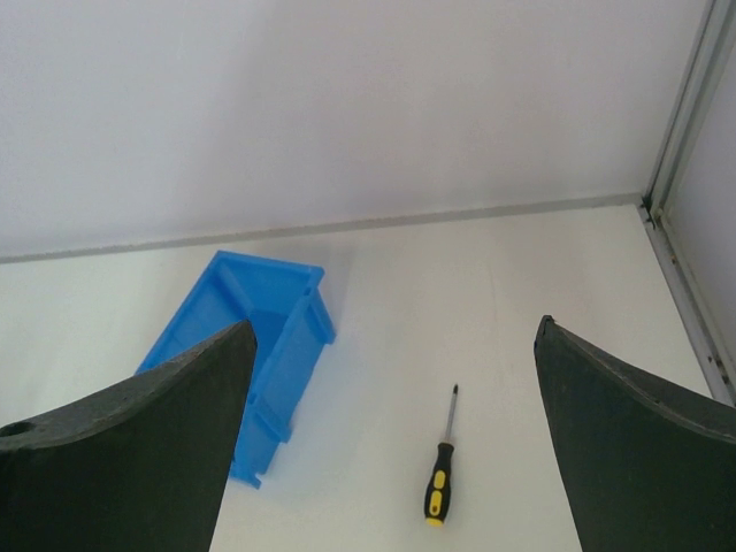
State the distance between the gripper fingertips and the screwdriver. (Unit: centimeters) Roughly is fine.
40 centimeters.
